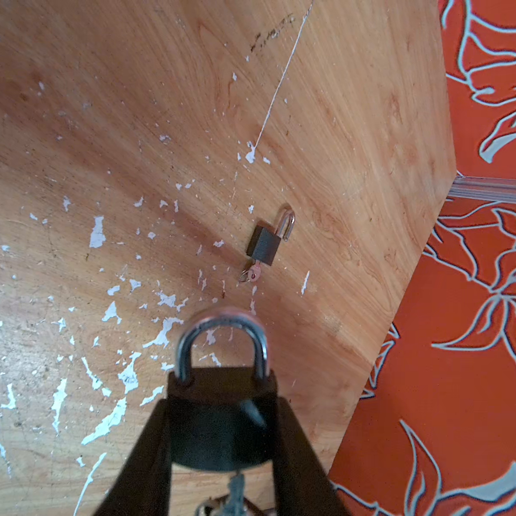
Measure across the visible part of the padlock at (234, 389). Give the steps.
Real span ≈ 3.2 cm
Edges: (167, 389), (277, 389)
Span in pixels = 277 - 167 = 110 px
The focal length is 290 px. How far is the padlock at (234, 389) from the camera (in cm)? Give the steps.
Distance = focal length * real span / span in pixels = 290 * 3.2 / 110 = 8.4 cm
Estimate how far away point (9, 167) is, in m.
0.150
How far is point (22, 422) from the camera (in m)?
0.184
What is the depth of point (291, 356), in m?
0.378
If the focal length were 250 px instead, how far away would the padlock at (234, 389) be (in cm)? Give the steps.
Distance = focal length * real span / span in pixels = 250 * 3.2 / 110 = 7.3 cm
